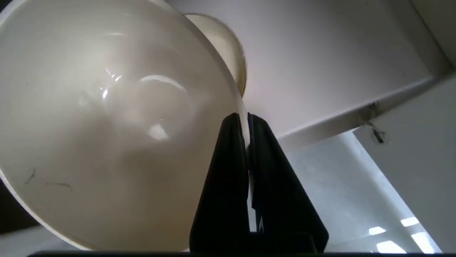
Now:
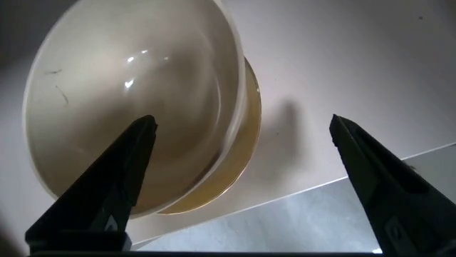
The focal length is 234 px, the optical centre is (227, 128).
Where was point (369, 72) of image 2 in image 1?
[328, 45]
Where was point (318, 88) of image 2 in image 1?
[290, 59]
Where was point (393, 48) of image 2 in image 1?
[346, 27]
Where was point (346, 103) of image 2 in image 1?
[311, 70]
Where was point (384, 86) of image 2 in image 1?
[339, 56]
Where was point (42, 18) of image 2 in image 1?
hidden
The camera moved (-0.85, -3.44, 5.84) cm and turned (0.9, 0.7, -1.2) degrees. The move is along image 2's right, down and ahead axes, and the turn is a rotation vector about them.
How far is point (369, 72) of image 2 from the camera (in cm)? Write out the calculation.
In image 1: (328, 45)
Lens distortion: small
Corrected for the turn = (328, 45) rotated by (-0.9, -0.7, 1.2) degrees = (326, 52)
Disparity in x = 326 - 369 = -43 px
Pixels from centre = 326 - 227 = 99 px
Depth = (focal length · move right - pixels from centre · move ahead) / disparity = (234 · (-0.85) - 99 · 5.84) / (-43) = (-198.9 - 578.16) / (-43) = -777.06 / (-43) = 18.1 cm
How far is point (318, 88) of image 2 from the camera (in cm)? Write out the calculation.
In image 1: (290, 59)
Lens distortion: small
Corrected for the turn = (290, 59) rotated by (-0.9, -0.7, 1.2) degrees = (288, 64)
Disparity in x = 288 - 318 = -30 px
Pixels from centre = 288 - 227 = 61 px
Depth = (focal length · move right - pixels from centre · move ahead) / disparity = (234 · (-0.85) - 61 · 5.84) / (-30) = (-198.9 - 356.24) / (-30) = -555.14 / (-30) = 18.5 cm
